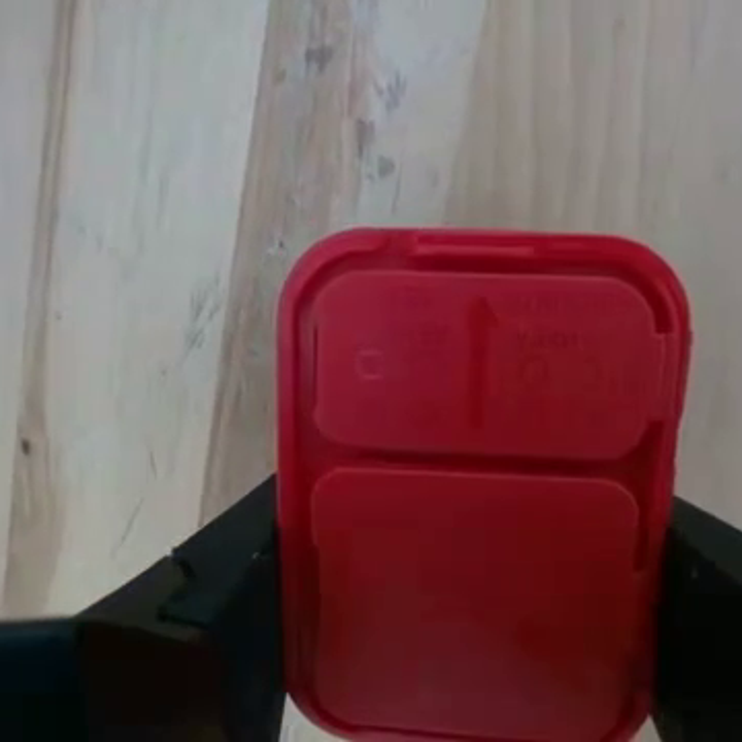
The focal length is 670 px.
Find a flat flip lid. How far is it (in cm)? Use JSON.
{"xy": [479, 475], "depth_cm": 7.6}
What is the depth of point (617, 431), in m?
0.074
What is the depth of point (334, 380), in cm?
7.7
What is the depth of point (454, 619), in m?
0.080
